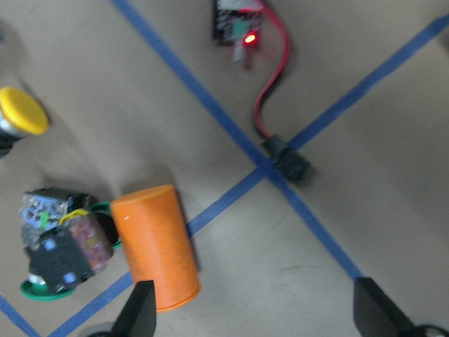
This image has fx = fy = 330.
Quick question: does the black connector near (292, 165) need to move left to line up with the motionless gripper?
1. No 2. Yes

2

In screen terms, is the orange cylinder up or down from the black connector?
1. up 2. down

2

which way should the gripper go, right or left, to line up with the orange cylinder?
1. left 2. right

1

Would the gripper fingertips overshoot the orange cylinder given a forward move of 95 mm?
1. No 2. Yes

2

